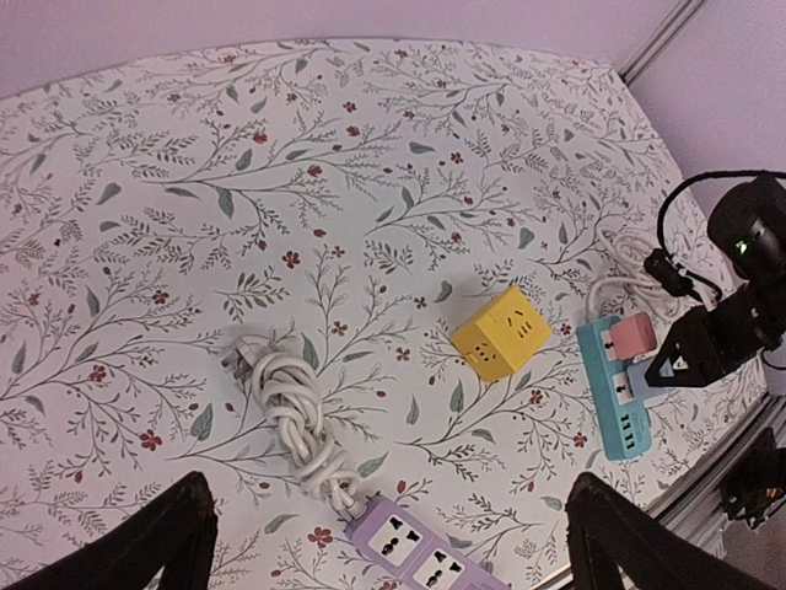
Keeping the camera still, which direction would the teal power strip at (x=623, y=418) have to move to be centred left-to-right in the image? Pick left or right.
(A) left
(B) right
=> (A)
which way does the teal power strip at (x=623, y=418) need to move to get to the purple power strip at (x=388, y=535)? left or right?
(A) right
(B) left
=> (B)
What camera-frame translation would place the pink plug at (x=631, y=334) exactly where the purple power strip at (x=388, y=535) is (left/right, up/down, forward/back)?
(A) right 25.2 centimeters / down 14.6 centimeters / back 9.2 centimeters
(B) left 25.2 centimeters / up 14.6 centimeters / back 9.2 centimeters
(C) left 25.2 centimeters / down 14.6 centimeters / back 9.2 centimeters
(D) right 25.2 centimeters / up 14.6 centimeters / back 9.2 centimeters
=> (C)
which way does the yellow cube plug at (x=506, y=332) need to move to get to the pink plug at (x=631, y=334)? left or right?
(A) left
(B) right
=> (B)
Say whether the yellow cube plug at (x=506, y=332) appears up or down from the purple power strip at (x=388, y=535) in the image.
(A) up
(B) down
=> (A)
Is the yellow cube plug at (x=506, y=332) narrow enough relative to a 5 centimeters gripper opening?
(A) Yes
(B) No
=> (B)
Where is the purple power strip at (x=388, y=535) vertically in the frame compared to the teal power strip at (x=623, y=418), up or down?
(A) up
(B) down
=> (B)
